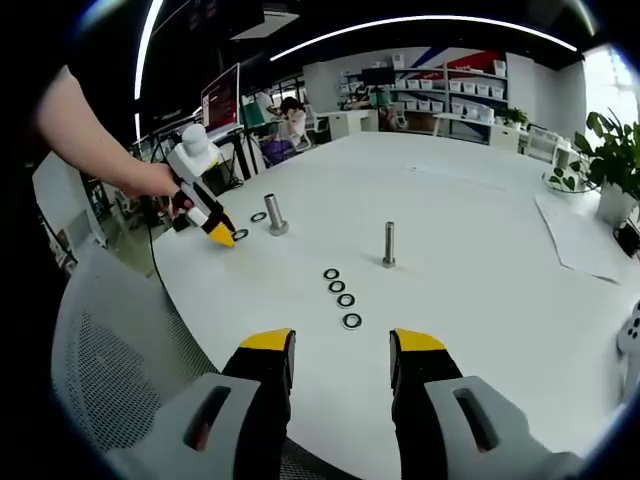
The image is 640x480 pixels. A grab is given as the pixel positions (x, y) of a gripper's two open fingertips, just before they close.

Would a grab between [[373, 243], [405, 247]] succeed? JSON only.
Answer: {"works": true}

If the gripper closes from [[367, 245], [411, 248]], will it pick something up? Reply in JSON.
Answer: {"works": true}

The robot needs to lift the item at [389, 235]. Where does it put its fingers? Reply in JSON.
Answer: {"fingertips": [[371, 245], [407, 245]]}

